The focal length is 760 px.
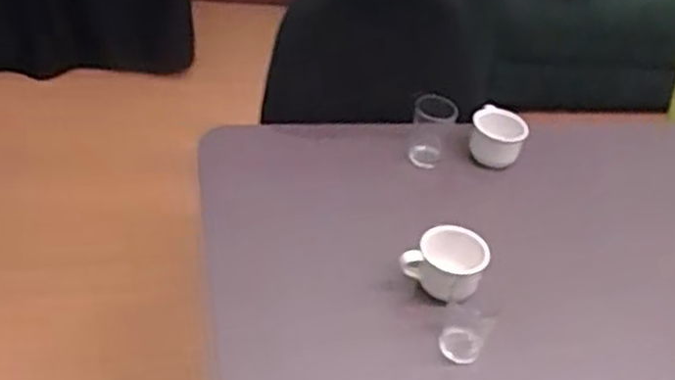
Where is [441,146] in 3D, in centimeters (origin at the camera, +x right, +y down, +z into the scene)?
(17.4, -7.2, 126.6)

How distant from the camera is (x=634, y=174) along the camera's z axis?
47.92 inches

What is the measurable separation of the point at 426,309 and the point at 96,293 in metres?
1.128

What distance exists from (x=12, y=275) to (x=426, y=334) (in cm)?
126.0

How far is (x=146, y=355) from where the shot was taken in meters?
1.796

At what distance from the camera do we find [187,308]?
183.4cm

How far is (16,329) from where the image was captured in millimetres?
1817

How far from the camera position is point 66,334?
71.48 inches

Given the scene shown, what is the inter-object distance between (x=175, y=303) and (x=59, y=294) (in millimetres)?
272

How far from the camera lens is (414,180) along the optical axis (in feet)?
4.051

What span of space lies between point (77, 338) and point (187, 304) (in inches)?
10.21

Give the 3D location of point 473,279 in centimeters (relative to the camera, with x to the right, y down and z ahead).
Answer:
(17.8, 11.7, 97.7)

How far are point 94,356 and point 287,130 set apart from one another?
864mm

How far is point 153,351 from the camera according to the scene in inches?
70.54

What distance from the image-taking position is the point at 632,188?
1192 millimetres

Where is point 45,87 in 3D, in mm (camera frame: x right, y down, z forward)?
(-879, -307, 2413)

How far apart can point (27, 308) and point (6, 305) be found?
0.169ft

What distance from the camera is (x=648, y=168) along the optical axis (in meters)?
1.236
